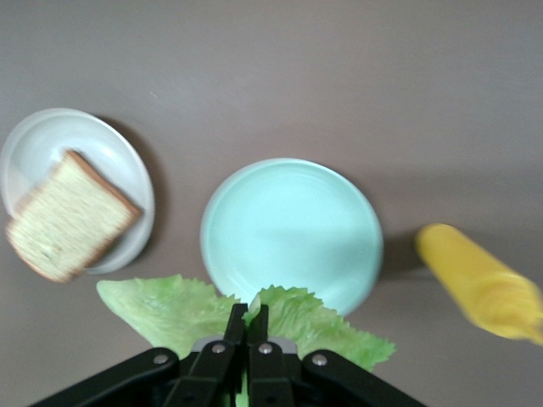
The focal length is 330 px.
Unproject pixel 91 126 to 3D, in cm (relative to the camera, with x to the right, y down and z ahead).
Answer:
(-21.5, -9.2, 38.5)

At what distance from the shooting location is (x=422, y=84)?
334 millimetres

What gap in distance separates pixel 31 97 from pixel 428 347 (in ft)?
1.901

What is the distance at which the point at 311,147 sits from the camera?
36.6 cm

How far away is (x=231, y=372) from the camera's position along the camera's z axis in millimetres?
112

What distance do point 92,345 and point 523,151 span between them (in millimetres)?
603

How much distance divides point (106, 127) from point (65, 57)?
0.346 ft

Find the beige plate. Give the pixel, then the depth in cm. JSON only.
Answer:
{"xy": [34, 144], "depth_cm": 40.2}

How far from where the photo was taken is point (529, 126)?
0.327m

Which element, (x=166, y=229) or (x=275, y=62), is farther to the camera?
(x=166, y=229)

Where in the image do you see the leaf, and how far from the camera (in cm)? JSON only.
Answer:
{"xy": [170, 309], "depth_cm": 15.2}

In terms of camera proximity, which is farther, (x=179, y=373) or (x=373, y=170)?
(x=373, y=170)

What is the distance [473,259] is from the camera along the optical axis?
25.8 cm

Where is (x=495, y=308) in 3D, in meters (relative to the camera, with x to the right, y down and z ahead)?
(0.152, 0.071, 0.224)

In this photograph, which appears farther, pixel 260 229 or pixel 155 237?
pixel 155 237

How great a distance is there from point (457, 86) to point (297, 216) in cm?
21.4

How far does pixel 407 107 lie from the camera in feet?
1.120

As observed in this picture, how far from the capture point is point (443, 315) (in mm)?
385

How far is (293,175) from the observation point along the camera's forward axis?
0.363m
